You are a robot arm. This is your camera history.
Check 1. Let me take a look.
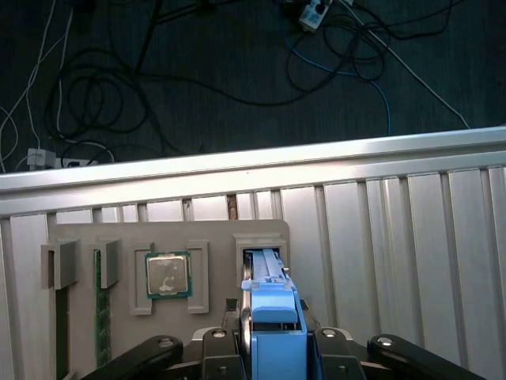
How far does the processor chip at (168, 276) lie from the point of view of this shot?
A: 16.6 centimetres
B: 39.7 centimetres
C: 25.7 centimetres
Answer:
C
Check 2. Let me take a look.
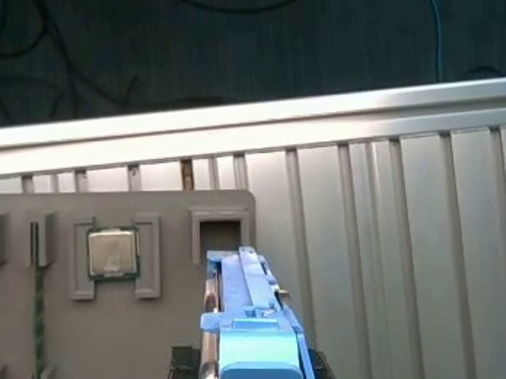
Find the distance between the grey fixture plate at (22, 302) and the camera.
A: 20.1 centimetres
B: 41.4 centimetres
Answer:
B
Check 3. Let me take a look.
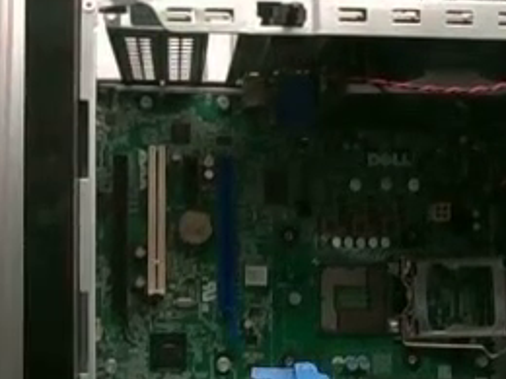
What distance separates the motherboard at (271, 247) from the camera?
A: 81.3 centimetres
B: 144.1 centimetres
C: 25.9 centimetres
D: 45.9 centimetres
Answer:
D
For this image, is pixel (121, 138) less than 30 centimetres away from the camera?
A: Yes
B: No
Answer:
B
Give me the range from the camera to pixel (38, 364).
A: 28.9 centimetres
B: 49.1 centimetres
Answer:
A
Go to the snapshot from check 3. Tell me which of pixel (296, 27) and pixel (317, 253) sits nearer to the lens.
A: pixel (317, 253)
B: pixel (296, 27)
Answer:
B
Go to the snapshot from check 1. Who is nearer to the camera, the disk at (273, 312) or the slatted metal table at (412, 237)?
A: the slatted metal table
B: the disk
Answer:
B
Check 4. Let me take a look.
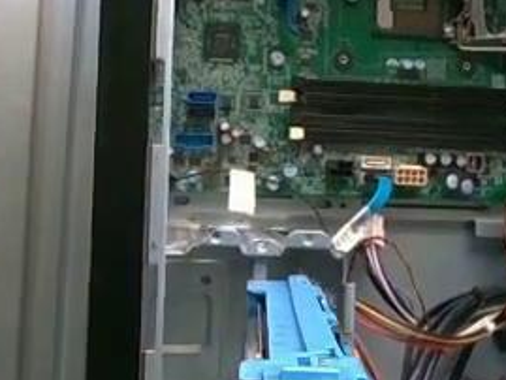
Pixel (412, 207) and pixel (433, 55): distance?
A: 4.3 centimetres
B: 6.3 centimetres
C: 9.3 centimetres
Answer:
C
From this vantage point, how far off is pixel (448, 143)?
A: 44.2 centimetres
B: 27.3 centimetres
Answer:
A
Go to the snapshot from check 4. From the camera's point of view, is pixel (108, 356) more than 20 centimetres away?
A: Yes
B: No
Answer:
A
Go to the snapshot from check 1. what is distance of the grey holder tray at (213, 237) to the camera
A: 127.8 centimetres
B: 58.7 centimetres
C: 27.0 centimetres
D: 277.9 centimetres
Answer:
C
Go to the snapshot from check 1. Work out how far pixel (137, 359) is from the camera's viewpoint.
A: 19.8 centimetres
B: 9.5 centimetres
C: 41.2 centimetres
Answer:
B
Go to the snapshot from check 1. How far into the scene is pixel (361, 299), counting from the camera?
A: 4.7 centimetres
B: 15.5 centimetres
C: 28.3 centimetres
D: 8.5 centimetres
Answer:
C
